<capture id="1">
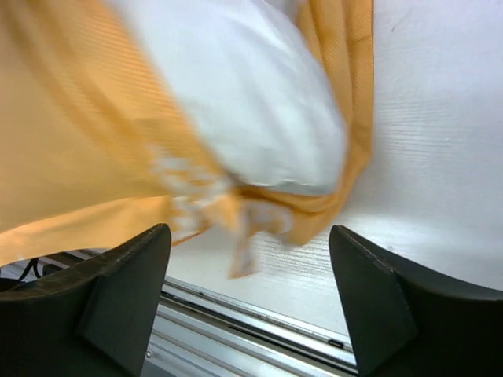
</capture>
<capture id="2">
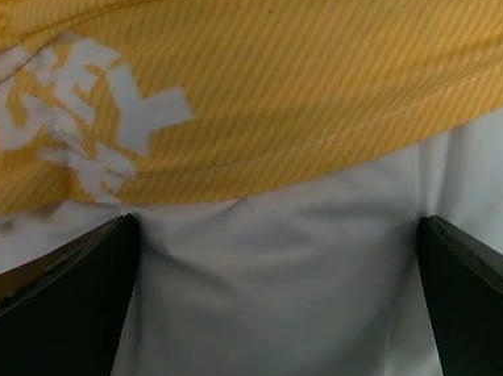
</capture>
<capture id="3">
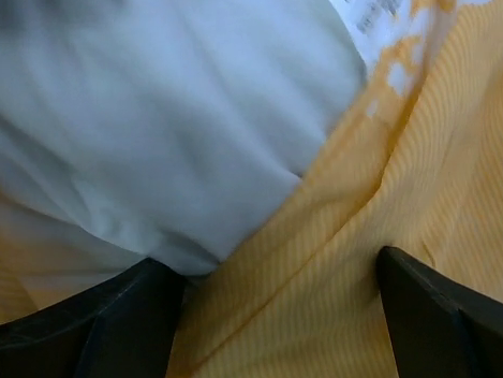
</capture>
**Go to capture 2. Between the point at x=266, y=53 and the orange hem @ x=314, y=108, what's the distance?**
It comes to 1.7 cm.

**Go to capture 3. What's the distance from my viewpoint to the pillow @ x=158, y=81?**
It's roughly 11.3 cm from the lens.

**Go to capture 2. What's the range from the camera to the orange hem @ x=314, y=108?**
I'd say 12.2 cm.

